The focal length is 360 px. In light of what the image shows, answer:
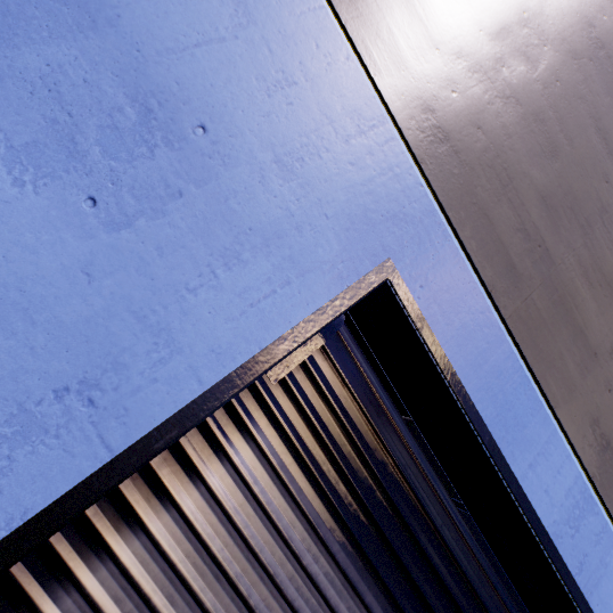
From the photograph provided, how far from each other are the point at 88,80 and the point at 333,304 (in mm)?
1200

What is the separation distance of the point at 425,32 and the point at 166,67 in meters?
1.46

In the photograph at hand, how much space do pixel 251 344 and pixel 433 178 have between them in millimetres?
1281

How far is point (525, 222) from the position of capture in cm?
217

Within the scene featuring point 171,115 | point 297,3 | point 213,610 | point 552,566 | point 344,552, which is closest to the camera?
point 171,115

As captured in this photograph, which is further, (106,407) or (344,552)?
(344,552)

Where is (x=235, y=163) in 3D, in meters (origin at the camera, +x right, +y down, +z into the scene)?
(-0.28, -0.56, 1.42)

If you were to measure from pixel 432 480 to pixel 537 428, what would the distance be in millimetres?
627

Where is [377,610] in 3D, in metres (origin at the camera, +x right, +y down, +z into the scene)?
(0.35, 1.50, 1.83)

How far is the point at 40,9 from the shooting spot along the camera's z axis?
1179 millimetres

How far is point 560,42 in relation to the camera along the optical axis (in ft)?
8.48

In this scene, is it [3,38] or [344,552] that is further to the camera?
[344,552]

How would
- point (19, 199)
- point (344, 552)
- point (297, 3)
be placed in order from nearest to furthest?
1. point (19, 199)
2. point (297, 3)
3. point (344, 552)

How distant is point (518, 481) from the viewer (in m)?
1.89

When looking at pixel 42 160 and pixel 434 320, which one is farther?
pixel 434 320

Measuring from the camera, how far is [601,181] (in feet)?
8.49

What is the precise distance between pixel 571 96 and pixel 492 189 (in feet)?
3.87

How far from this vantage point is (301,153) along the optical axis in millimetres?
1563

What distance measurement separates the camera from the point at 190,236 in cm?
131

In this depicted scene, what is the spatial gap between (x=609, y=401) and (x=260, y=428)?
2.14 m

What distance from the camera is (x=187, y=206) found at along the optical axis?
4.33ft

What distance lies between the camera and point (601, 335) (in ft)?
7.75

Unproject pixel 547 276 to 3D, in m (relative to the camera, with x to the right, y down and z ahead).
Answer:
(1.40, -0.18, 2.20)
